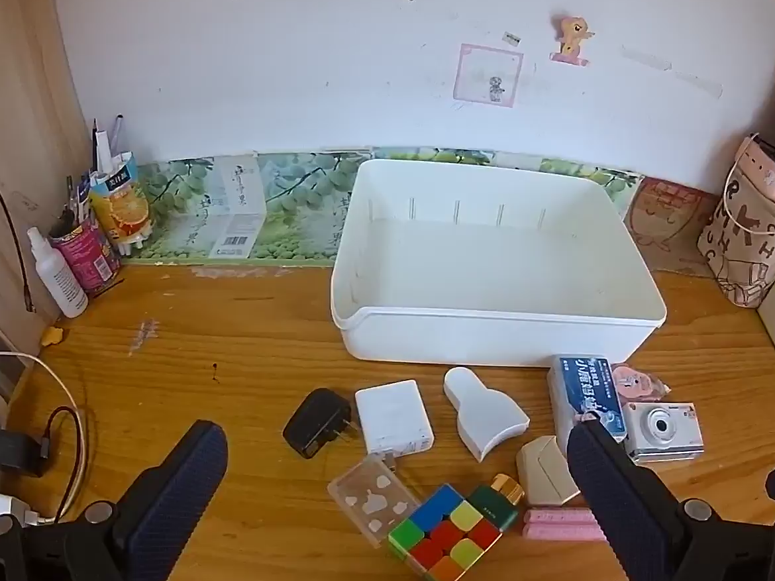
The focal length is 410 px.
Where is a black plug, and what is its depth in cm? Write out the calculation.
Pixel: (316, 422)
Endpoints: (301, 402), (333, 441)
Span in pixels = √((333 − 301)² + (441 − 402)²) = 50 px
Physical span ≈ 4.2 cm
Depth = focal length × physical span / span in pixels = 410 × 4.2 / 50 = 34.4 cm
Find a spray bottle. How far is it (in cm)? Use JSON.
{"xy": [58, 275], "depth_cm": 37.4}
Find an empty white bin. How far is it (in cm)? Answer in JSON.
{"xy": [497, 320], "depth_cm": 32.3}
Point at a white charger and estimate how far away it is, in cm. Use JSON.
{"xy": [392, 417], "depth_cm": 31.8}
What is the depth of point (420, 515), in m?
0.24
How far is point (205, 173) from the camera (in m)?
0.50
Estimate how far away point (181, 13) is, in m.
0.33
